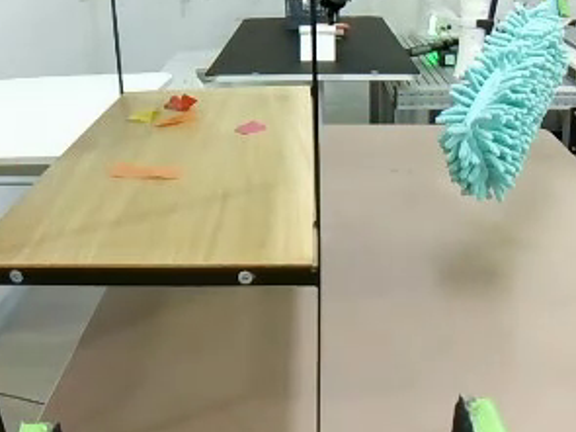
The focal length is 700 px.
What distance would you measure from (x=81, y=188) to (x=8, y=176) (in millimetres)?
679

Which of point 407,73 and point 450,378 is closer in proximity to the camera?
point 450,378

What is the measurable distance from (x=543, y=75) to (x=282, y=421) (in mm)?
430

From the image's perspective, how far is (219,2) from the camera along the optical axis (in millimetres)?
3462

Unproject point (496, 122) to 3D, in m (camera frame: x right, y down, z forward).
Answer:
(0.188, -0.084, 0.613)

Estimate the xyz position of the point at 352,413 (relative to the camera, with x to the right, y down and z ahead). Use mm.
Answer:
(48, 140, 491)

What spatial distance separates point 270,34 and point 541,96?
1840 millimetres

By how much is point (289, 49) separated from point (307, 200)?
1.787 m

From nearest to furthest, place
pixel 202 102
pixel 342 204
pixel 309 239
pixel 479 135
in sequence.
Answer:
pixel 309 239 → pixel 479 135 → pixel 202 102 → pixel 342 204

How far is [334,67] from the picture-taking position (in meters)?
1.975

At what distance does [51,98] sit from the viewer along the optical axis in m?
1.427

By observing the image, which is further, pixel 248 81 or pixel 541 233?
pixel 248 81

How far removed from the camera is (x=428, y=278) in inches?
26.33

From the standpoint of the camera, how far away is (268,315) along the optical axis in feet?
2.022

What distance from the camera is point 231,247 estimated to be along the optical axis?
0.378m

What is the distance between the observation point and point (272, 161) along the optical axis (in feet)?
1.666

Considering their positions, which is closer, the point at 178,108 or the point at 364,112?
the point at 178,108

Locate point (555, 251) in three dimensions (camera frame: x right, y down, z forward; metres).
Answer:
(0.284, 0.035, 0.712)

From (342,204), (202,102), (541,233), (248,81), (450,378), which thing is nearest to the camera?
(450,378)

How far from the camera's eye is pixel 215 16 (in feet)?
11.438

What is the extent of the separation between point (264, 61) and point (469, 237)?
4.590ft

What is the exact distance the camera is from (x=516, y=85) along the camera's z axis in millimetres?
637

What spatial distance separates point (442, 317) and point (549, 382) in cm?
12.1
